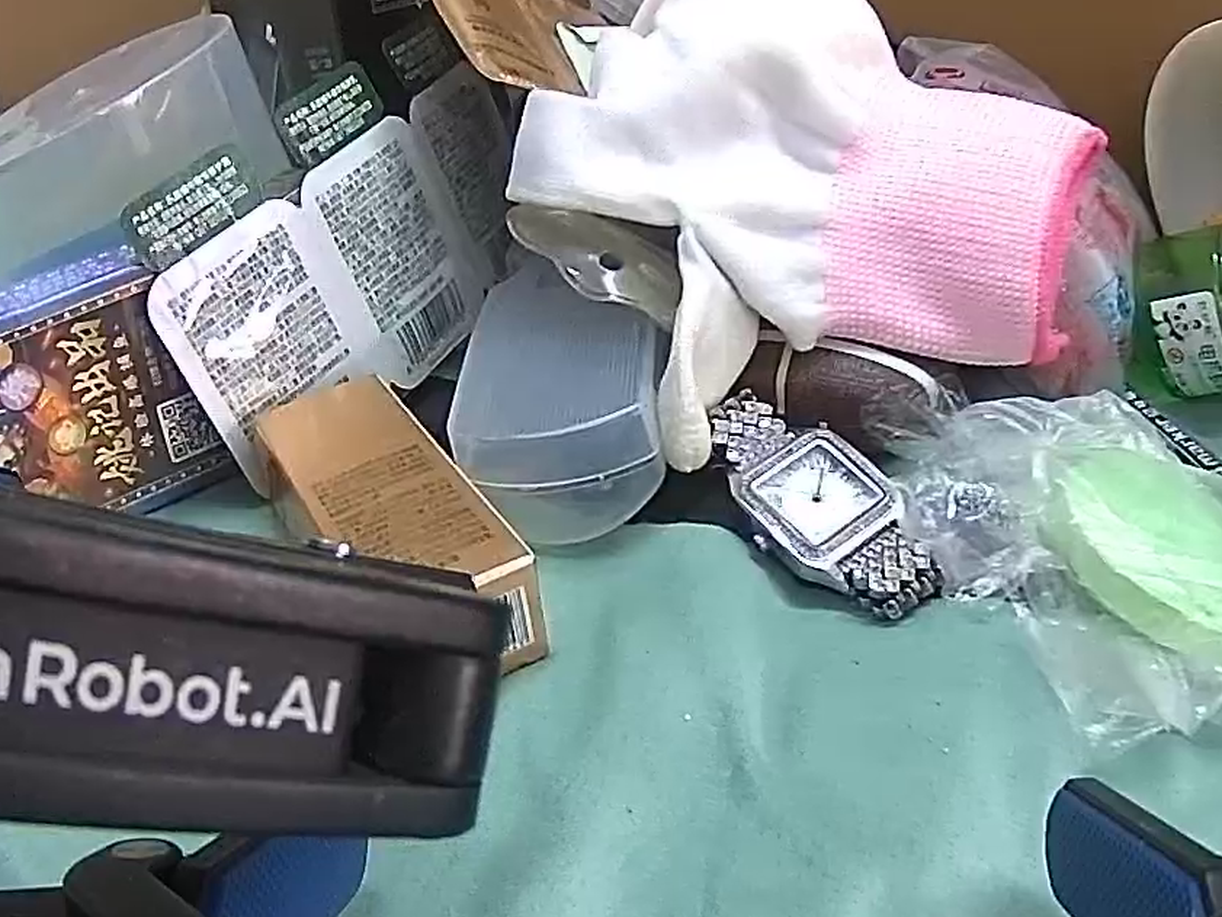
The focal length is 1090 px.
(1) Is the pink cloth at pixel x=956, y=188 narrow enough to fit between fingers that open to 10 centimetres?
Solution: yes
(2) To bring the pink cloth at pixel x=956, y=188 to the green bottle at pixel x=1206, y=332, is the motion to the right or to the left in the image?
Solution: right
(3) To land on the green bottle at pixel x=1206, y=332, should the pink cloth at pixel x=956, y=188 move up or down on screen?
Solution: down
